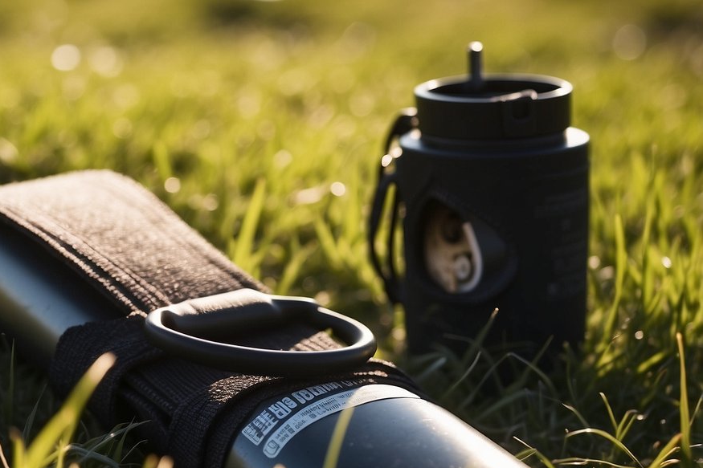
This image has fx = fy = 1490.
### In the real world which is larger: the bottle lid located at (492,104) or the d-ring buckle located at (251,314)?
d-ring buckle

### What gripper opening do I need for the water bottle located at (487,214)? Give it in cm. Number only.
9.4

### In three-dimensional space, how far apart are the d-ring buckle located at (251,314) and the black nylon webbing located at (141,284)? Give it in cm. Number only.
5.4

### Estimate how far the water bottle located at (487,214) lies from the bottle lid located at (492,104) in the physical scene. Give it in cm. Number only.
4.8

